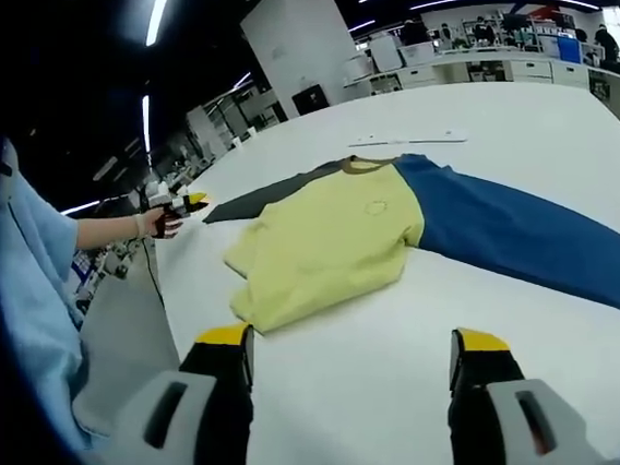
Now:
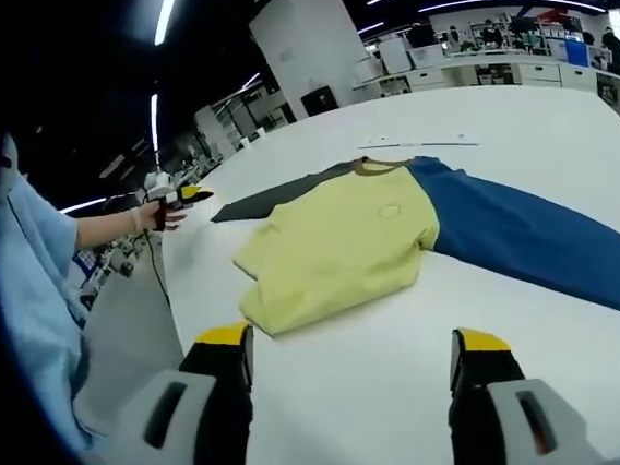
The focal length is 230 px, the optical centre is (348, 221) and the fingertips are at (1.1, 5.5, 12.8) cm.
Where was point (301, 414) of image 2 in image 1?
[293, 410]
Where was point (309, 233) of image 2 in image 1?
[297, 231]
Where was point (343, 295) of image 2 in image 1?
[329, 292]
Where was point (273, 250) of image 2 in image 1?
[262, 249]
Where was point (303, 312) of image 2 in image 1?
[289, 309]
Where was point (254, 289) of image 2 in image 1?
[245, 288]
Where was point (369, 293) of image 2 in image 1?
[355, 289]
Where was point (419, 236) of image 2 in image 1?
[404, 232]
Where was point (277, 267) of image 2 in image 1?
[266, 266]
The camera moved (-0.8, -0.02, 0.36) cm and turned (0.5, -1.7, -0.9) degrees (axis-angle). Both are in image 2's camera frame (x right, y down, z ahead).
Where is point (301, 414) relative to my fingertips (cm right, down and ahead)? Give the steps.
Same point in image 1: (293, 410)
Lens distortion: too large to triangulate
Depth by eye ~ 14.0 cm
Right of the camera ~ -3.9 cm
Down from the camera ~ 16.1 cm
From the fingertips = (right, down, depth) - fingertips = (-3.9, 16.1, 14.0) - (1.1, 5.5, 12.8) = (-5.0, 10.6, 1.2) cm
Between the fingers? no
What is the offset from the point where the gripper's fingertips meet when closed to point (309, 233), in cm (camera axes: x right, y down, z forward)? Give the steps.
Same point in image 1: (297, 231)
Lens distortion: small
Corrected for the turn = (297, 231) rotated by (-0.5, 1.7, 0.9) degrees = (304, 232)
Disparity in x = 304 - 309 = -5 px, too small to triangulate
Depth by eye ~ 32.7 cm
Right of the camera = (x - centre x) * depth / focal length = (309 - 348) * 32.7 / 230 = -5.5 cm
Down from the camera = (y - centre y) * depth / focal length = (233 - 221) * 32.7 / 230 = 1.7 cm
From the fingertips = (right, down, depth) - fingertips = (-5.5, 1.7, 32.7) - (1.1, 5.5, 12.8) = (-6.6, -3.8, 19.9) cm
Between the fingers? no
